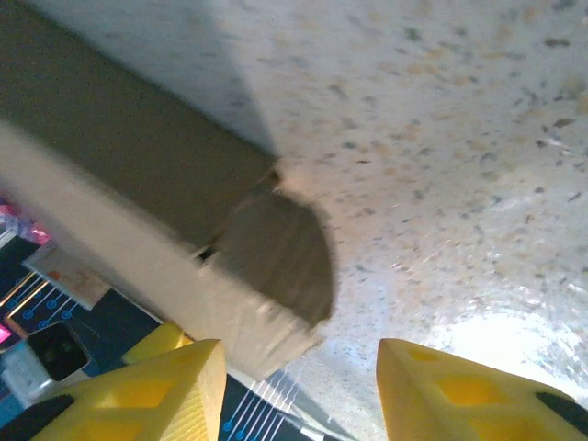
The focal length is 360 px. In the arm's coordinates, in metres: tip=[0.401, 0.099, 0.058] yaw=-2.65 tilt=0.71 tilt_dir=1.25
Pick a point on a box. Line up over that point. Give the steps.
Box: at (170, 206)
Where the gripper would land: (325, 316)
Offset right in the picture ≈ -0.050 m
Offset up in the picture ≈ 0.019 m
Picture right, in the arm's axes = (cos(yaw), sin(yaw)) = (cos(-2.65), sin(-2.65)) = (-0.882, -0.472)
Picture up, in the arm's axes = (-sin(yaw), cos(yaw)) = (0.472, -0.882)
Move = offset right × picture right + offset up × picture up = -0.050 × (-0.882, -0.472) + 0.019 × (0.472, -0.882) = (0.053, 0.007) m
Target = tip + move = (0.401, 0.099) + (0.053, 0.007) = (0.454, 0.106) m
Length of the move = √(0.053² + 0.007²) = 0.053 m
Lined up already (within 0.02 m)? 0.053 ≥ 0.02, so no
